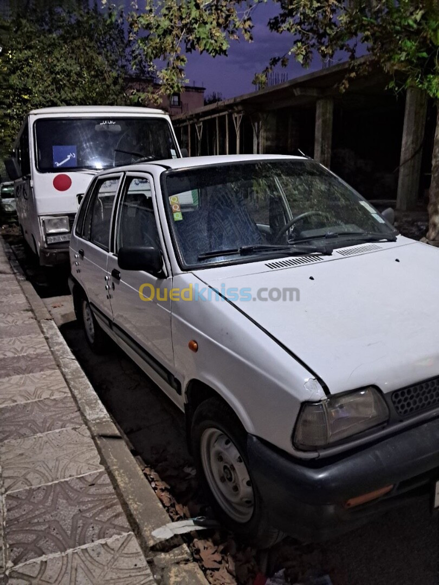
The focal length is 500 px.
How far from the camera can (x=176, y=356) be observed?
2865 mm

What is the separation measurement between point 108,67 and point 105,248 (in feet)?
60.8

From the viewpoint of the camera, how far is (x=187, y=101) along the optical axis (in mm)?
44156

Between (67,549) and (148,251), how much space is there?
163cm

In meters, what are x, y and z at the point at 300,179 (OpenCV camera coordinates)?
(0.58, -0.82, 3.62)

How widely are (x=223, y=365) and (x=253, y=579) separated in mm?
1072

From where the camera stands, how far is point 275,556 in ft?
8.43

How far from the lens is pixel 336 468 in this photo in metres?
1.95

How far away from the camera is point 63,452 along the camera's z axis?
11.1ft

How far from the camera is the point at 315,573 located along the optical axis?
2.43 m

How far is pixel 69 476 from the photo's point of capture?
3.13 metres

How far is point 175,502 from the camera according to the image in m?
3.03

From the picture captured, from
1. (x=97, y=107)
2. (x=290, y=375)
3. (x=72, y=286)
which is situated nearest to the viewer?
(x=290, y=375)

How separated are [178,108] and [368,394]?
44.9 metres

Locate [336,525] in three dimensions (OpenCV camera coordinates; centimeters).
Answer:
(47, 93, 200)

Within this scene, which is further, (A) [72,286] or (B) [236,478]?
(A) [72,286]

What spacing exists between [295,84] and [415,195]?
434 cm

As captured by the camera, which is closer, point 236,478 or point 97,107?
point 236,478

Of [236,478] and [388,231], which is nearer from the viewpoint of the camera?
[236,478]

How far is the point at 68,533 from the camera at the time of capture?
8.68ft

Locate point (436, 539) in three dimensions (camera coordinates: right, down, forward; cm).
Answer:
(112, 128, 259)

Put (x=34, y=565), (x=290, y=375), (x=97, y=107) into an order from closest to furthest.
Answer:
(x=290, y=375)
(x=34, y=565)
(x=97, y=107)

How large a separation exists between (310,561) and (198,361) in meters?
1.14
